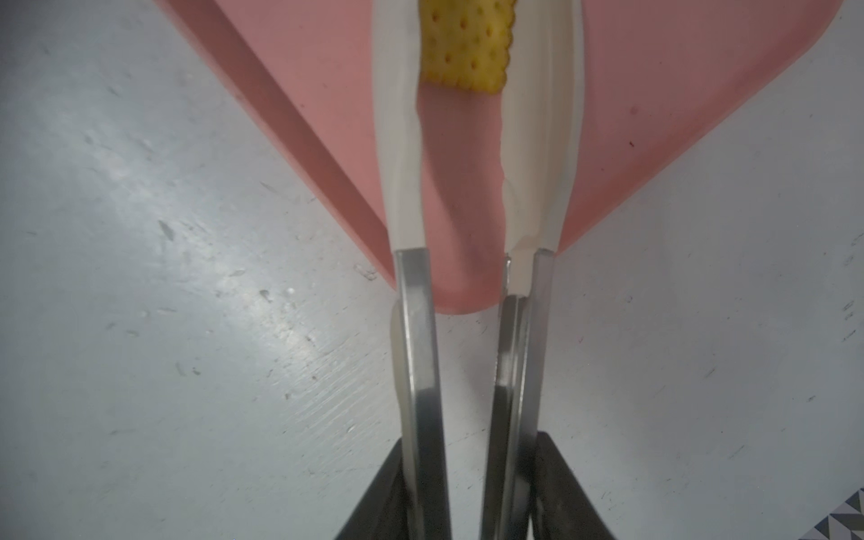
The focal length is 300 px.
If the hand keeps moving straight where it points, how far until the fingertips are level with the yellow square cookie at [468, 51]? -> about 61 mm
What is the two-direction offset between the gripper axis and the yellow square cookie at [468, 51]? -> right: 1 mm; up: 106 mm
